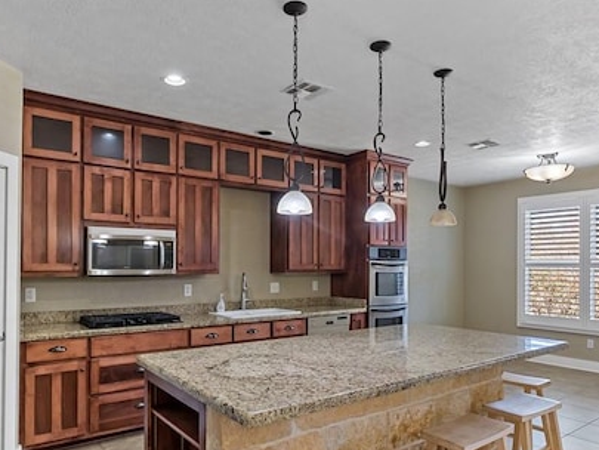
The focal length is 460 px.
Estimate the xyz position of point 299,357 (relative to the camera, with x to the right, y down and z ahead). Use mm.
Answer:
(-1, 670, 2287)

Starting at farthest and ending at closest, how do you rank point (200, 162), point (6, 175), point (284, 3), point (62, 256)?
point (200, 162)
point (62, 256)
point (6, 175)
point (284, 3)

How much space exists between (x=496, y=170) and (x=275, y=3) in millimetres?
4806

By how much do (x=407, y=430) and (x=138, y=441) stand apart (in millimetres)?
2162

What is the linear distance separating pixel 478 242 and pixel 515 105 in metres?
3.92

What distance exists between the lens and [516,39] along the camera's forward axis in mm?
2614

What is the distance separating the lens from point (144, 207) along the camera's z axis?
12.8 feet

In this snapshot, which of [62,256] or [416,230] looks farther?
[416,230]

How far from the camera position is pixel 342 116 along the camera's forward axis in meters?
3.94

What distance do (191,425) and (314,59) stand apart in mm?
2166

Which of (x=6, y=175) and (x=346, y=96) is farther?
(x=346, y=96)

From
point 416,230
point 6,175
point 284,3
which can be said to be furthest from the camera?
point 416,230

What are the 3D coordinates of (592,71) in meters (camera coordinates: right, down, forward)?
(1.85, -0.96, 3.04)

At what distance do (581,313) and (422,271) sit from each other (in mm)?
2065

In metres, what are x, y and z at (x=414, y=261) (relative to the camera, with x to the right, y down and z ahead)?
(1.67, 0.54, 6.73)

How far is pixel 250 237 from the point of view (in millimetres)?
4942

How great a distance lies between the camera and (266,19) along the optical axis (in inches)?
95.0

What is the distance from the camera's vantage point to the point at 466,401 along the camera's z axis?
2.64 metres

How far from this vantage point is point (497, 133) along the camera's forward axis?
4.46m

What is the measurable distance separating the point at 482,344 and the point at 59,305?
323 centimetres

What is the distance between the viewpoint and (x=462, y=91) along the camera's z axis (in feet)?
11.1

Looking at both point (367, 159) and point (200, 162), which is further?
point (367, 159)

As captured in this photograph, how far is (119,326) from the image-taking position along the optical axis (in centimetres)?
349
